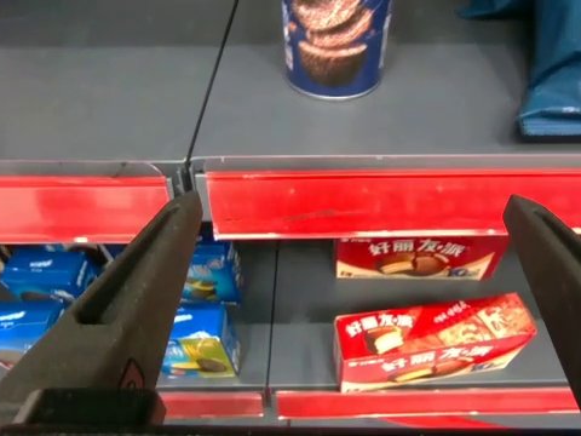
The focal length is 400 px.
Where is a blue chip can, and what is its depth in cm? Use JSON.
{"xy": [335, 29], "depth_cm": 22.6}
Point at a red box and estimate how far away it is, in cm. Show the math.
Position in the image: (448, 339)
Edges: (336, 355), (535, 329)
Span in pixels = sqrt((535 - 336)^2 + (355 - 329)^2) = 201 px
Actual span ≈ 24.5 cm
Depth = focal length * actual span / span in pixels = 400 * 24.5 / 201 = 48.8 cm
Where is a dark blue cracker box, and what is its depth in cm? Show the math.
Position in the image: (45, 274)
Edges: (49, 296), (50, 252)
Span in pixels = sqrt((50 - 49)^2 + (296 - 252)^2) = 44 px
Actual span ≈ 6.0 cm
Depth = focal length * actual span / span in pixels = 400 * 6.0 / 44 = 54.5 cm
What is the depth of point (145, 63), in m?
0.272
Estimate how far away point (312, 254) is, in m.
0.671
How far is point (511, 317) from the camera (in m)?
0.490
